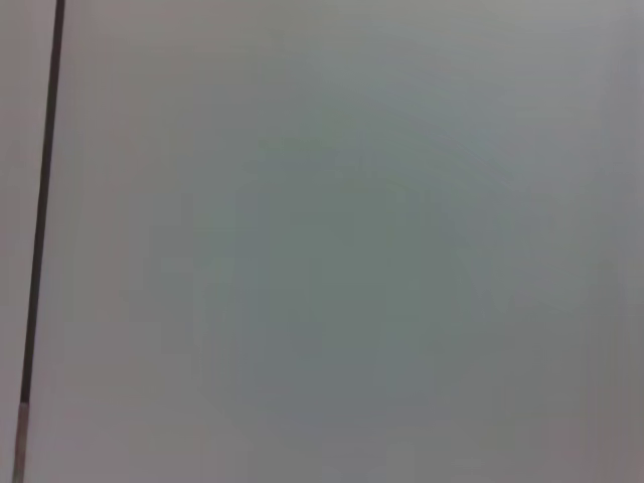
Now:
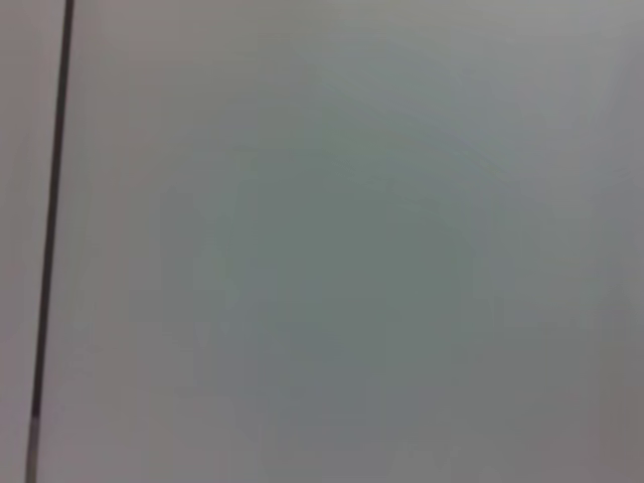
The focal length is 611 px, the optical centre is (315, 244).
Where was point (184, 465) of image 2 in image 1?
[180, 452]
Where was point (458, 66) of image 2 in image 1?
[455, 56]
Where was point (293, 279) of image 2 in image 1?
[289, 268]
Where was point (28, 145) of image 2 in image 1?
[23, 132]
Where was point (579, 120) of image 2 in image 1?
[576, 111]
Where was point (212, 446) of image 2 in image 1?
[208, 434]
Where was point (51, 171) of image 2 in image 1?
[47, 158]
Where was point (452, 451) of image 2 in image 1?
[447, 440]
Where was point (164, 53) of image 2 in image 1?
[160, 40]
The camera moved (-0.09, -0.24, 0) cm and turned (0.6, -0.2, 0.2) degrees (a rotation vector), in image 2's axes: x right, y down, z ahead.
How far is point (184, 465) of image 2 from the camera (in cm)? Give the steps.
In image 1: (180, 452)
Lens distortion: small
Corrected for the turn = (180, 452) rotated by (-0.6, 0.2, -0.2) degrees = (182, 459)
Parallax in y = 459 - 465 = -6 px, too small to triangulate
Depth ≈ 31.5 cm
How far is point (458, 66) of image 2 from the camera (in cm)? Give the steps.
In image 1: (455, 56)
Lens distortion: small
Corrected for the turn = (455, 56) rotated by (-0.6, 0.2, -0.2) degrees = (456, 62)
Parallax in y = 62 - 66 = -4 px, too small to triangulate
Depth ≈ 37.6 cm
